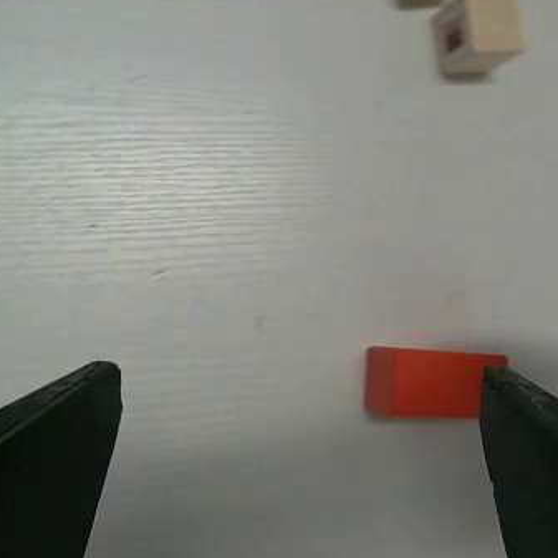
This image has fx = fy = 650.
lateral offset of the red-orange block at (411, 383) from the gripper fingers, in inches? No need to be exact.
Approximately 2 inches to the right.

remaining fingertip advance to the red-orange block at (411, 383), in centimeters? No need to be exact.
Looks like 7 centimeters.

